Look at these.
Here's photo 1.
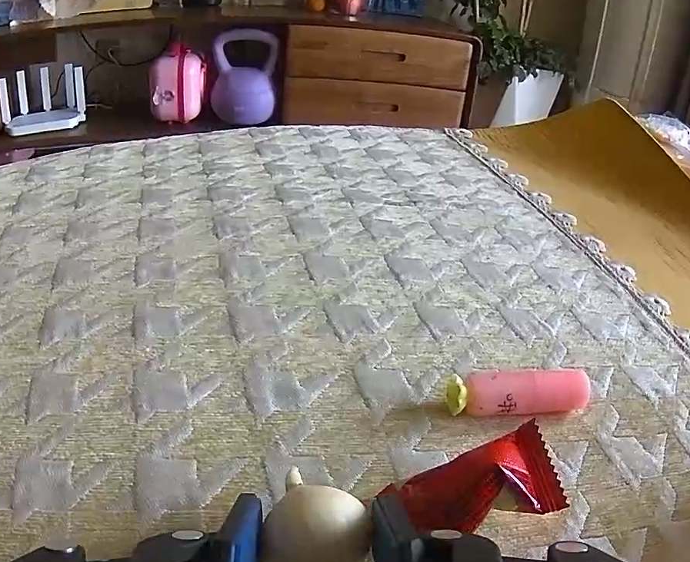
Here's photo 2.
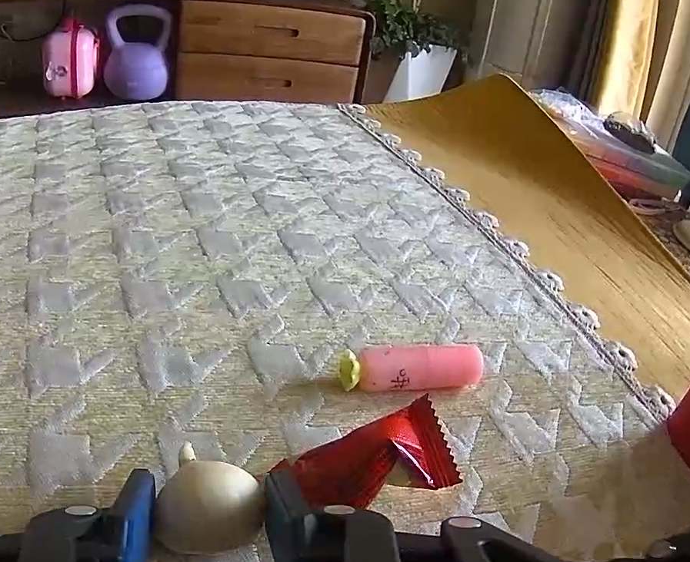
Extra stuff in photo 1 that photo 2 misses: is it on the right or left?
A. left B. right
A

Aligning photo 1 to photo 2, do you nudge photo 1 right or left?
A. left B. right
A

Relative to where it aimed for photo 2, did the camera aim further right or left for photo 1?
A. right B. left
B

